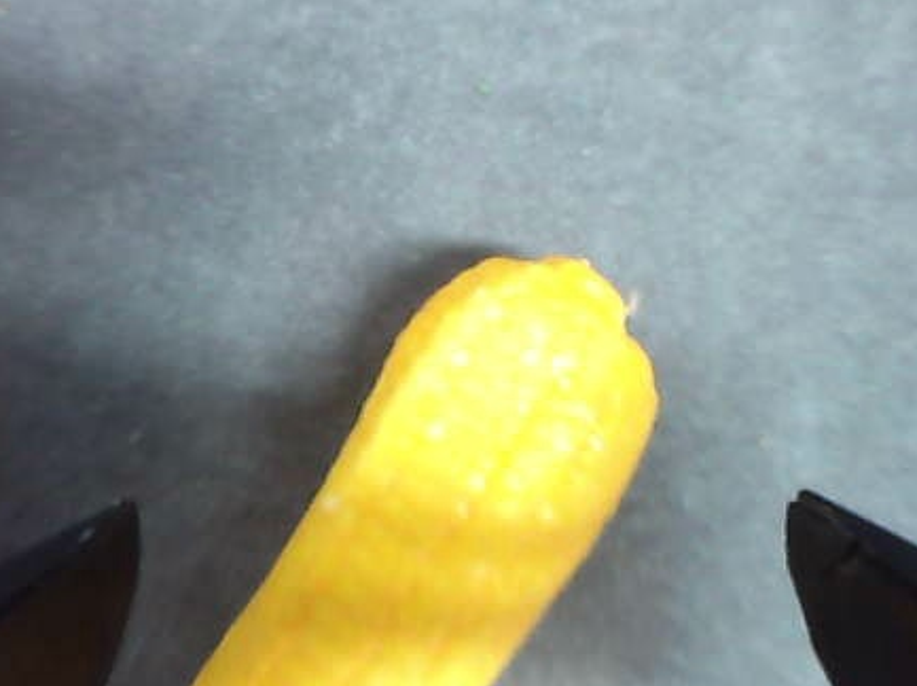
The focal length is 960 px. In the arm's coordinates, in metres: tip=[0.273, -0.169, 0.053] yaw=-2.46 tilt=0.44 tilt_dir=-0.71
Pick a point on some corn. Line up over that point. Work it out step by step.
Corn: pixel (433, 589)
Going straight down, the gripper lands at: (467, 526)
Gap right in the image ≈ -0.005 m
Gap up in the image ≈ -0.009 m
Image right, in the arm's axes = (cos(yaw), sin(yaw)) = (cos(-2.46), sin(-2.46)) = (-0.777, -0.630)
Image up, in the arm's axes = (-sin(yaw), cos(yaw)) = (0.630, -0.777)
Move = gap right × image right + gap up × image up = -0.005 × (-0.777, -0.630) + (-0.009) × (0.630, -0.777) = (-0.002, 0.010) m
New position = tip + move = (0.273, -0.169) + (-0.002, 0.010) = (0.271, -0.159) m
Distance to move = √((-0.002)² + 0.010²) = 0.010 m
Lined up already (within 0.02 m)? 0.010 < 0.02, so yes
